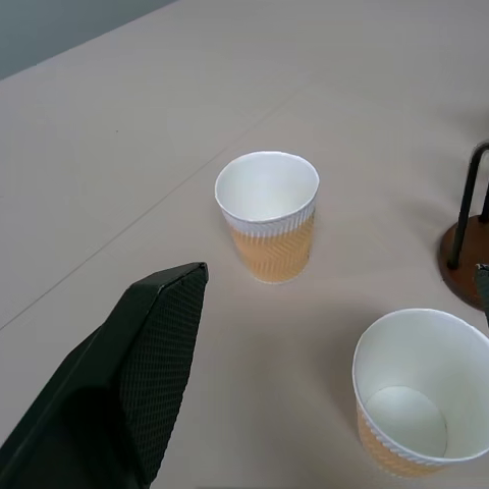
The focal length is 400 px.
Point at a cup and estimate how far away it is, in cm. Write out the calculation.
Position in the image: (267, 188)
Endpoints: (256, 277), (270, 150)
Size in pixels = sqrt((270 - 256)^2 + (277 - 150)^2) = 128 px
Actual size: about 9.6 cm
Distance from the camera = focal length * actual size / size in pixels = 400 * 9.6 / 128 = 30.0 cm
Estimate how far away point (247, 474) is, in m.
0.23
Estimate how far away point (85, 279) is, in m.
0.34
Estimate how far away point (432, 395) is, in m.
0.24
